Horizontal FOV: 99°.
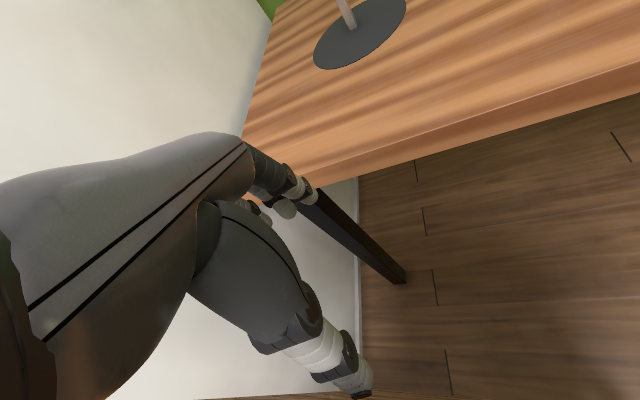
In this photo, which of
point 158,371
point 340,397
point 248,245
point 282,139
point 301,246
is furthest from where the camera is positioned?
point 301,246

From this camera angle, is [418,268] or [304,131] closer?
[304,131]

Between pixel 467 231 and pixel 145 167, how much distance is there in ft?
3.630

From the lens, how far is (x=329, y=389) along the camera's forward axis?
79.2cm

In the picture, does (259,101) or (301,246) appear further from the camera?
(301,246)

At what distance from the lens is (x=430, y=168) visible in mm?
1204

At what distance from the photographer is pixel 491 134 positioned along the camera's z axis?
0.369 metres

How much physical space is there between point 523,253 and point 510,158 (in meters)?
0.374

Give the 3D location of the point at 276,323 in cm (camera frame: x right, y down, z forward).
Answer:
(-1.4, 3.9, 8.6)

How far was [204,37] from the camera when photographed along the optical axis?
688 mm

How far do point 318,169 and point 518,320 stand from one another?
796mm

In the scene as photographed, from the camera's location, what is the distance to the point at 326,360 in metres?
0.104

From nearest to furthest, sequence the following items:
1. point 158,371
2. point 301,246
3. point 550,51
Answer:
point 550,51
point 158,371
point 301,246

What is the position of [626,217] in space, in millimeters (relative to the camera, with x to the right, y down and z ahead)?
(883, 50, 792)

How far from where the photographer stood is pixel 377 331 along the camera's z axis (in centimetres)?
99.9

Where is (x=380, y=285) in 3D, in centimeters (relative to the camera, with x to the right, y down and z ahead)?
(23.6, 33.4, 107.4)

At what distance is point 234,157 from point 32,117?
1.471ft

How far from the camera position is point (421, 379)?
864 mm

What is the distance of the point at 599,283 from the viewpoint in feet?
2.483

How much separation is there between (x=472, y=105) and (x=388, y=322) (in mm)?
855

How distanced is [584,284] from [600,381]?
0.774 ft

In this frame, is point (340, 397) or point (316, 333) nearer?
point (316, 333)

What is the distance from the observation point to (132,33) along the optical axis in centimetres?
52.1
